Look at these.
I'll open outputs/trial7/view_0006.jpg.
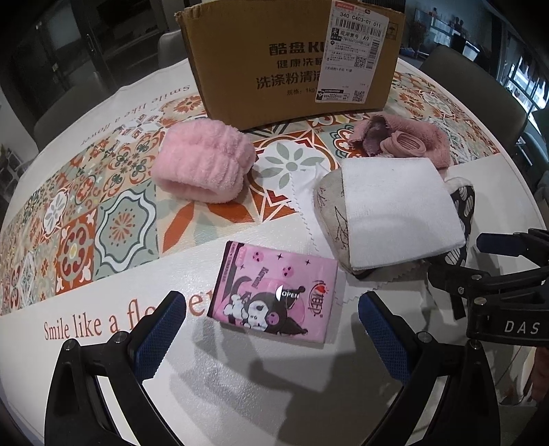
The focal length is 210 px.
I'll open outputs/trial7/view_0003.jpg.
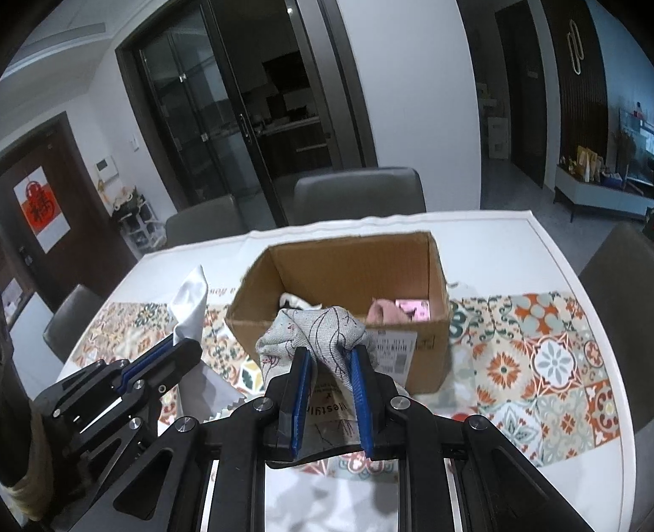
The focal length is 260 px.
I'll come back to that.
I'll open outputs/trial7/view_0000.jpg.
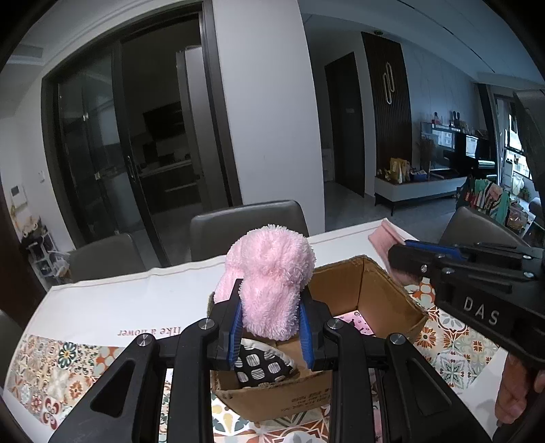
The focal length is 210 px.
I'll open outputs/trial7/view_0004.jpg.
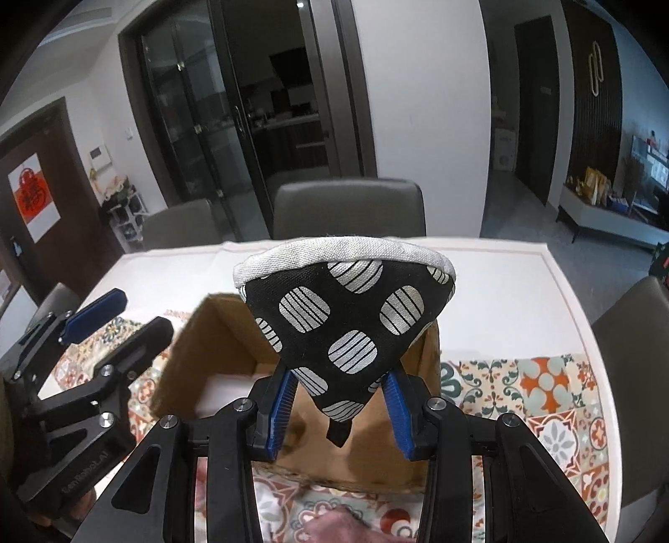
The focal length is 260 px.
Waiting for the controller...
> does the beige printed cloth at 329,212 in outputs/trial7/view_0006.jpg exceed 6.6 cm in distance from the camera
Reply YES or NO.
YES
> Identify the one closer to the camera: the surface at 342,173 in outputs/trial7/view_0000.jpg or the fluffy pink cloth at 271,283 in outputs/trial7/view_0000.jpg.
the fluffy pink cloth at 271,283 in outputs/trial7/view_0000.jpg
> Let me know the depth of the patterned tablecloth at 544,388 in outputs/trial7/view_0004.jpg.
24.7 cm
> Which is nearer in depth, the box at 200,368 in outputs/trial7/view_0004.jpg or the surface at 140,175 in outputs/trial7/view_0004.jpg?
the box at 200,368 in outputs/trial7/view_0004.jpg
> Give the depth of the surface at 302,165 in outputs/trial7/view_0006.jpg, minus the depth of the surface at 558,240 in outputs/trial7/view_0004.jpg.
-132.3 cm
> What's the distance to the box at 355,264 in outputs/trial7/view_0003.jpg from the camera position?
35.6 cm
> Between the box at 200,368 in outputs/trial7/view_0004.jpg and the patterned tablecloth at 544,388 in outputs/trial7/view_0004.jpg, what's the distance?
43.0 cm
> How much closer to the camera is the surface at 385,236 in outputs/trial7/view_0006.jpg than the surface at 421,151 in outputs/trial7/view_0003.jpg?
112.3 cm
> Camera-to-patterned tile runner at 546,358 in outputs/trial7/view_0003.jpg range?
25.9 cm
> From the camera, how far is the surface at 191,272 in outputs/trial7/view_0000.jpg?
55.8 cm
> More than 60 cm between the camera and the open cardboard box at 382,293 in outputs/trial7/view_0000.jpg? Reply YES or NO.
NO
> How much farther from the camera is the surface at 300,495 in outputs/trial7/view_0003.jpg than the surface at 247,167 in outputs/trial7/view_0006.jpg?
5.9 cm
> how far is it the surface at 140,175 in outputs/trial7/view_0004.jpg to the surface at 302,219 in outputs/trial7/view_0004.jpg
179.4 cm
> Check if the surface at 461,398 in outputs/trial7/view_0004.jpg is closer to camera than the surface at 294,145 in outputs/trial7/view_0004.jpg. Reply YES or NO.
YES
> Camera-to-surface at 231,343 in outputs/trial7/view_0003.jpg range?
44.3 cm
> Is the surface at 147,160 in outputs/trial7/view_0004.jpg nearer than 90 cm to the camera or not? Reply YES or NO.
NO
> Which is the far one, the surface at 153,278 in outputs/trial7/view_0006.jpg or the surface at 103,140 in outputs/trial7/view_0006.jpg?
the surface at 103,140 in outputs/trial7/view_0006.jpg
